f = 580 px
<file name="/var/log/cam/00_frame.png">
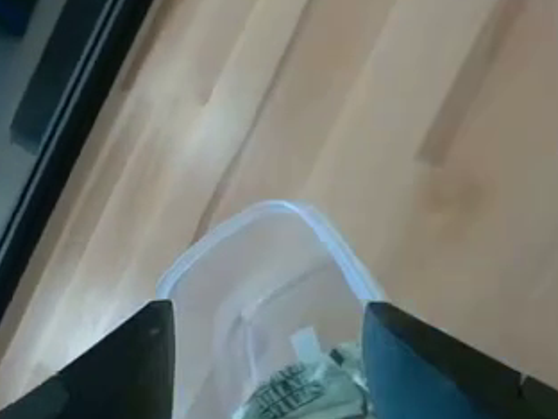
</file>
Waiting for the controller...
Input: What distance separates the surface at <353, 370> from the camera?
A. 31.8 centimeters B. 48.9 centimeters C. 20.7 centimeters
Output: C
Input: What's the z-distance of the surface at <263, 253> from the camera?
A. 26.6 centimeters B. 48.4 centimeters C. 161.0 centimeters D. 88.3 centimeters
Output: A
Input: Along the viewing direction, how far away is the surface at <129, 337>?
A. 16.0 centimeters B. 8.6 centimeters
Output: B
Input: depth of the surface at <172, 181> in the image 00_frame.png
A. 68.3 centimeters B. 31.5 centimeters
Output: B
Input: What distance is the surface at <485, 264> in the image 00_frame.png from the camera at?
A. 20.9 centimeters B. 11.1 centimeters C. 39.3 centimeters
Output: A
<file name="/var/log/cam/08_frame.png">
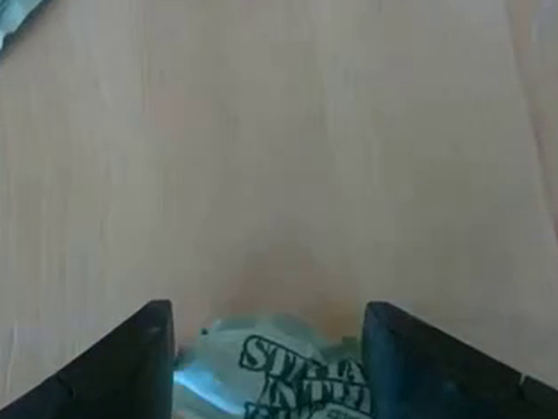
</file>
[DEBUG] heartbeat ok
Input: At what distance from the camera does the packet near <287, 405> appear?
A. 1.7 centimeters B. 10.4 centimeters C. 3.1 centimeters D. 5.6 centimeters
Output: B
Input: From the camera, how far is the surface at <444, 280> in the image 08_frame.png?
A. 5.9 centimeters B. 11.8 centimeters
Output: B
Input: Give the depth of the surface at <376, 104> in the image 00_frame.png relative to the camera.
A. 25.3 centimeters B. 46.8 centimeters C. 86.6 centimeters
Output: A
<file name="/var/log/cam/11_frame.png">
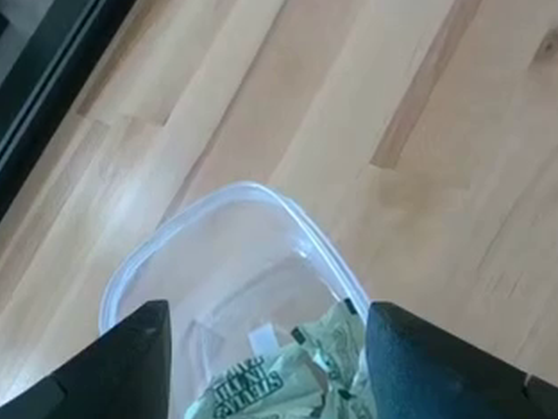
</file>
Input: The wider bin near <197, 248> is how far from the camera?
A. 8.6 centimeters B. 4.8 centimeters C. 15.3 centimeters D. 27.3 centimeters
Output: D
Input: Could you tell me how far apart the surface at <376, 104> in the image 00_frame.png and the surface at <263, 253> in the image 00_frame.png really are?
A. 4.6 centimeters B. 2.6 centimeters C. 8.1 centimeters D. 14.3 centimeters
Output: C
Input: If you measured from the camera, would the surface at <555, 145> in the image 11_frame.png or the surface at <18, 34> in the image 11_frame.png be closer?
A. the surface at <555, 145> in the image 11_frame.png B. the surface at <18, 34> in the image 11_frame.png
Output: A
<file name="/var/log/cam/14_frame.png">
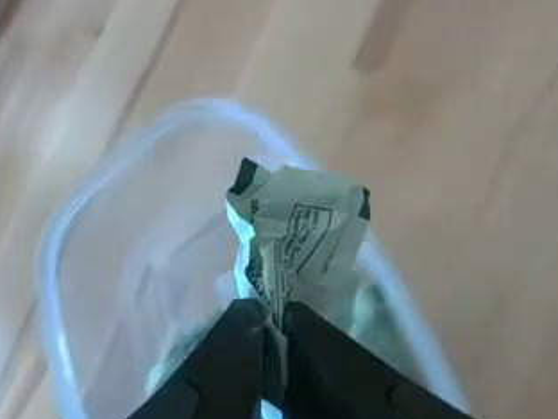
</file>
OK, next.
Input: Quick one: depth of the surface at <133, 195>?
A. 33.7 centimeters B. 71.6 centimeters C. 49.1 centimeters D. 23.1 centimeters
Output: D
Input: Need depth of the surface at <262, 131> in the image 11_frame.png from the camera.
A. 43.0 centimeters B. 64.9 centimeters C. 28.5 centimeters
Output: C
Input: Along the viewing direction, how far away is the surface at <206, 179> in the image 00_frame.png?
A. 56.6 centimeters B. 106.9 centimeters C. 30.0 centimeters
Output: C
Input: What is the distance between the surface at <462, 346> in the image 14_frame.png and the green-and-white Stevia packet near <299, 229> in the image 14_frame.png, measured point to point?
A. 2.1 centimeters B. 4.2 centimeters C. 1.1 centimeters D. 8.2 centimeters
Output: D
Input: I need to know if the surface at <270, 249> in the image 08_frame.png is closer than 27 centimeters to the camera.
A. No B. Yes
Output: B
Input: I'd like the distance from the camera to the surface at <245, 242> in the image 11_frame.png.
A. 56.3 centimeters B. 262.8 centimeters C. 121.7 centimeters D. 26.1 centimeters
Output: D
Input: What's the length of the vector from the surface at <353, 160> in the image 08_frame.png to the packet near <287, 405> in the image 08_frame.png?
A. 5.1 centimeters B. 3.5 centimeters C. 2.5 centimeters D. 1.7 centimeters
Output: A
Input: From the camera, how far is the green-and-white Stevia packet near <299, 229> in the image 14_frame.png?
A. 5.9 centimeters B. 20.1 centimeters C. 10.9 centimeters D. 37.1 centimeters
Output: C
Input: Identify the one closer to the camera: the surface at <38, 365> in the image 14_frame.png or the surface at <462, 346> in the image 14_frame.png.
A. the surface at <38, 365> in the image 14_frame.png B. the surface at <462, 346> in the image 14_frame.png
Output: B
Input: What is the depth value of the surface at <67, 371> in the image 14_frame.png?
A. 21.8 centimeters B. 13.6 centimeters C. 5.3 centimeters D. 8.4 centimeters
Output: A
